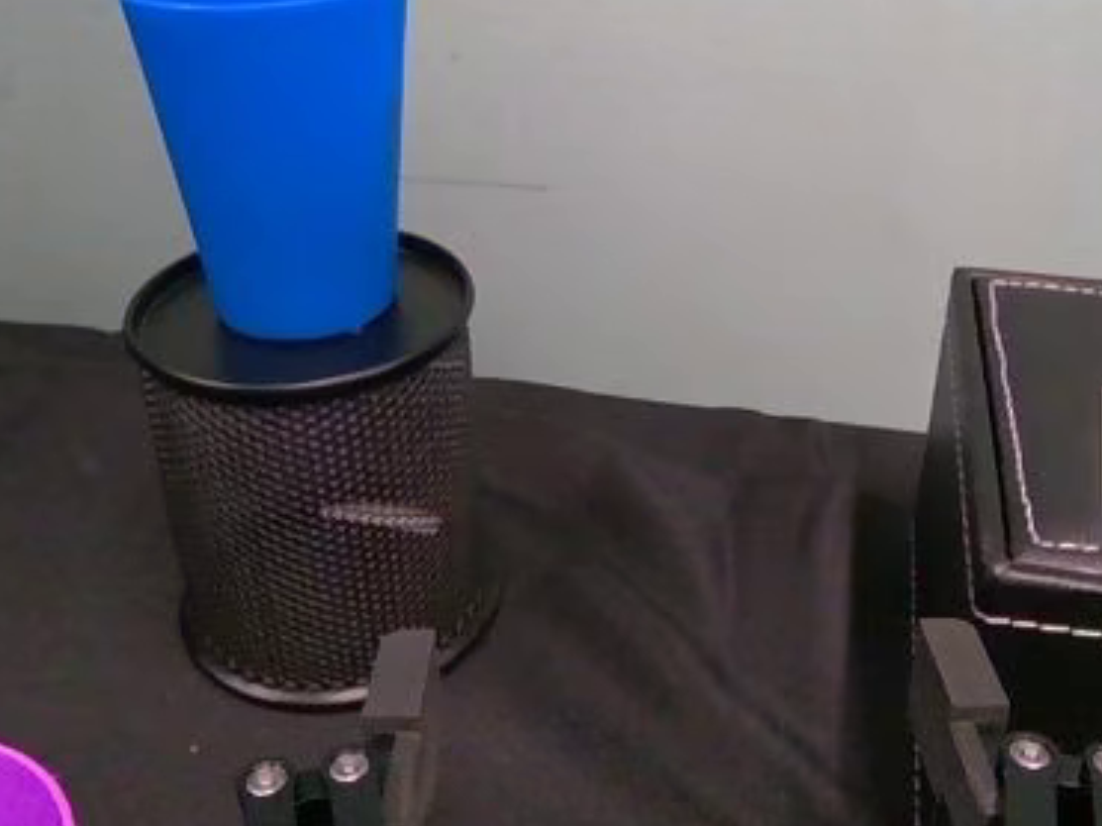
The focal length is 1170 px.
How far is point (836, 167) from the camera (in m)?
0.70
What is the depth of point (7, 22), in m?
0.76
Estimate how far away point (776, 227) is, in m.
0.72
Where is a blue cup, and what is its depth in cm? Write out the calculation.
Position in the image: (268, 43)
Endpoints: (167, 144), (399, 144)
Apparent size = 399 - 167 = 232 px
Physical size ~ 5.1 cm
Distance = focal length * physical size / apparent size = 1170 * 5.1 / 232 = 25.7 cm
